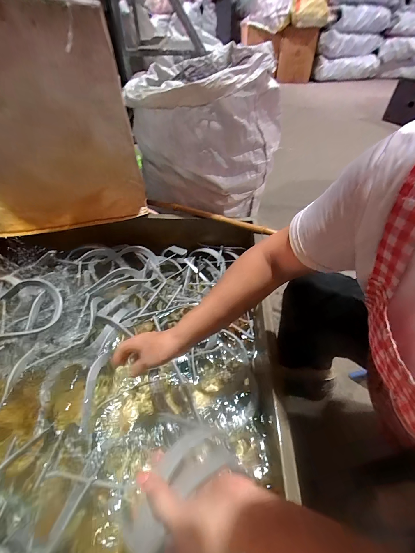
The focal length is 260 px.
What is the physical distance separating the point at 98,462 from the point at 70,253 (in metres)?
0.611

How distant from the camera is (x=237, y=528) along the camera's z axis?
20.8cm

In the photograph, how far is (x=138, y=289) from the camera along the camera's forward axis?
0.756 metres

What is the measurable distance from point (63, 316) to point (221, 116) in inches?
25.93

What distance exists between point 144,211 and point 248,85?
1.446 feet

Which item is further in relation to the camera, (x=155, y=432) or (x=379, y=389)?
(x=155, y=432)

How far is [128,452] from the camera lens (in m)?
0.482

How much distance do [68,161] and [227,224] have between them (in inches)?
20.91

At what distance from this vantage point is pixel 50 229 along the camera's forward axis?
0.830 metres

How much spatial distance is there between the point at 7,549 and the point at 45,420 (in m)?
0.185

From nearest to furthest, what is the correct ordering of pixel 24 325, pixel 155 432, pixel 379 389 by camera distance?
pixel 379 389 → pixel 155 432 → pixel 24 325

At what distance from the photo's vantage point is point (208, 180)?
0.812 metres

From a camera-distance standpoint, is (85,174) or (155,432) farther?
(85,174)

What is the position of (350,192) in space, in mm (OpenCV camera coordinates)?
(129, -76, 233)

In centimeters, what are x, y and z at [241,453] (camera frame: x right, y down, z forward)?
(6.3, 32.6, 47.8)

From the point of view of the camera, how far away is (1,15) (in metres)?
0.522

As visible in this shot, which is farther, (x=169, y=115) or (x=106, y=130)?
(x=106, y=130)

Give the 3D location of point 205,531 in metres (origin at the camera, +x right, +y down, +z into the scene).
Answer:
(-0.002, 0.206, 0.209)

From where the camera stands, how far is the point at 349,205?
0.237 meters

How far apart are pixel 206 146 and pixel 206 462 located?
0.761 metres

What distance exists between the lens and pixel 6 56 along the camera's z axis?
0.584 metres

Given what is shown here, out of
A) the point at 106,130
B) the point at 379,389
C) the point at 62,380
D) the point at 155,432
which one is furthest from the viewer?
the point at 106,130

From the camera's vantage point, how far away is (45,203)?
2.718ft
